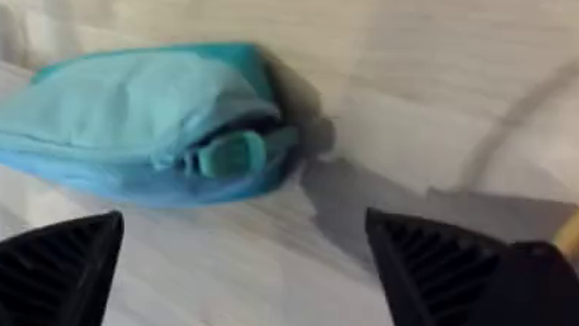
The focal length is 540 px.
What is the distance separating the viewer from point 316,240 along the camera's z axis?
0.911 ft

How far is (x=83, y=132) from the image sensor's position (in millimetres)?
241

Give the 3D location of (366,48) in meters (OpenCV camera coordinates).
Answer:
(0.034, -0.051, 0.246)

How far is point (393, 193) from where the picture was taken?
0.25 m

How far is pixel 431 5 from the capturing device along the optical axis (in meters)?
0.23

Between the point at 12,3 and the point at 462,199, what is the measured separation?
38.6cm

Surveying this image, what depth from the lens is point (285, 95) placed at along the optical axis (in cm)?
27.6

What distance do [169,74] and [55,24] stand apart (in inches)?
7.84

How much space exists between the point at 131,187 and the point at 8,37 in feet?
0.96

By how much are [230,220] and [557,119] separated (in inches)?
6.94

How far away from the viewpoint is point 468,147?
22.5 cm

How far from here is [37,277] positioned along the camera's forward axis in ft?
0.47

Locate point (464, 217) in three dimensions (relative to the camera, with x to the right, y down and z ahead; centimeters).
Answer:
(7.1, 2.2, 23.0)

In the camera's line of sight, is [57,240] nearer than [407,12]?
Yes

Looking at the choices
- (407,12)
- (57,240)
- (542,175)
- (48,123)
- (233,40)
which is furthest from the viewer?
(233,40)

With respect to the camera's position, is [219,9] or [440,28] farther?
[219,9]

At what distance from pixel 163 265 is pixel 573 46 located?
10.51 inches

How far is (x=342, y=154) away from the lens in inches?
10.25

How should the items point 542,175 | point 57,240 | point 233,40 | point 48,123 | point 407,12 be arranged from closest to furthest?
1. point 57,240
2. point 542,175
3. point 407,12
4. point 48,123
5. point 233,40

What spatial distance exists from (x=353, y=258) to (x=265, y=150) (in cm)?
7.3

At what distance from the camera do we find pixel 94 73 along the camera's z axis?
0.883 ft

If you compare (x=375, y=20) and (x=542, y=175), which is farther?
(x=375, y=20)

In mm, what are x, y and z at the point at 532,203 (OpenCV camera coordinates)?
(91, 16, 214)
